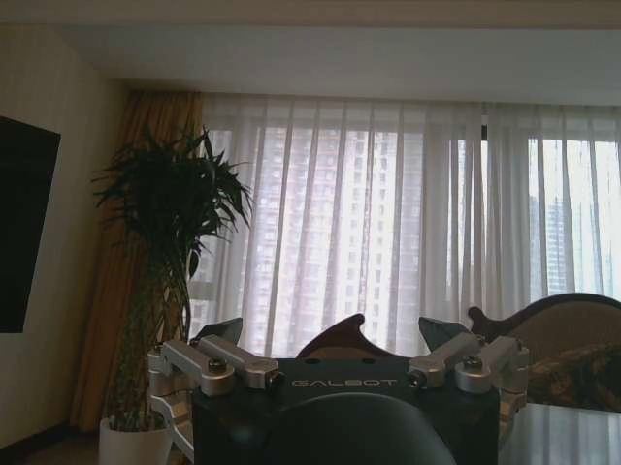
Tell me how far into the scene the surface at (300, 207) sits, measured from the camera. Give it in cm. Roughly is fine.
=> roughly 253 centimeters
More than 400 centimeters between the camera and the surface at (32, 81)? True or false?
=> false
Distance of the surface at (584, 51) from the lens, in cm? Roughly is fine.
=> roughly 183 centimeters
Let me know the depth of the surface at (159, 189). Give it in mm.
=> roughly 1713 millimeters
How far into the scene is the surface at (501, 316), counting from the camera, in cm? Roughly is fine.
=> roughly 232 centimeters
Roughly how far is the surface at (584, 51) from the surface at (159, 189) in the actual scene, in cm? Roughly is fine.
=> roughly 211 centimeters
